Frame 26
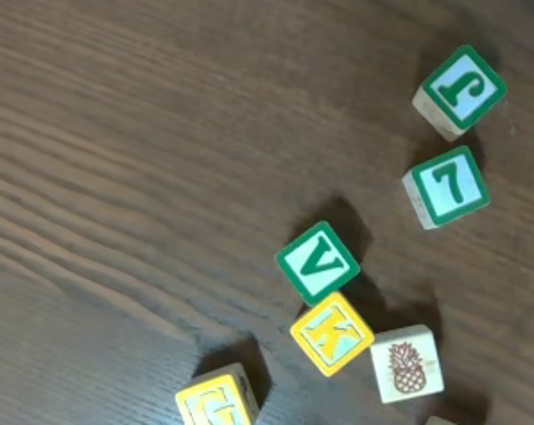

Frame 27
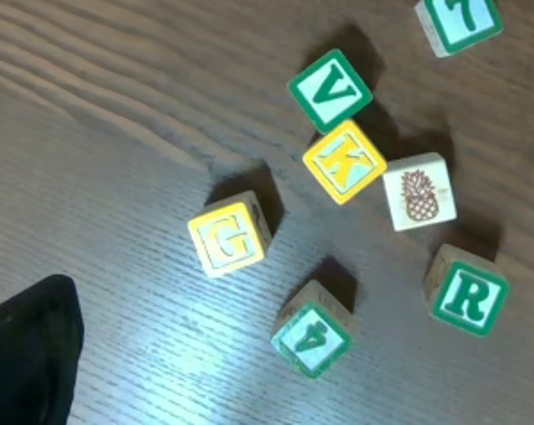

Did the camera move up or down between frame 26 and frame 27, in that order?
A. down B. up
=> A.
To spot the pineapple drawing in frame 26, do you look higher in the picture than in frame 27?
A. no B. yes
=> A.
